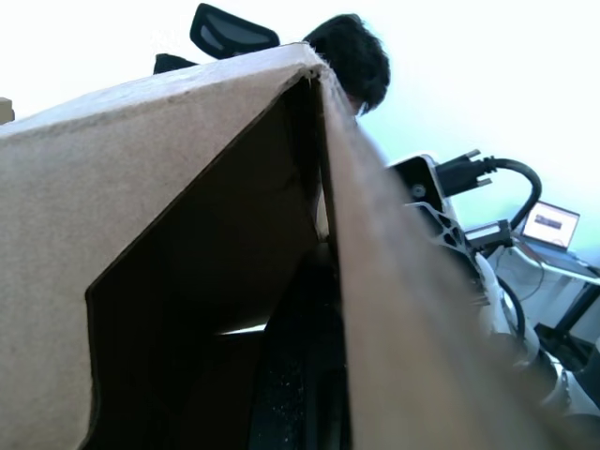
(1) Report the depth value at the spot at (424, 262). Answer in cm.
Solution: Its depth is about 6.6 centimetres.
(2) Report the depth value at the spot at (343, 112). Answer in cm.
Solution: Its depth is about 6.9 centimetres.
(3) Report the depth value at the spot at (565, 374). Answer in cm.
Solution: Its depth is about 31.1 centimetres.
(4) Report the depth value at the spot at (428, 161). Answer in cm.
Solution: Its depth is about 21.5 centimetres.
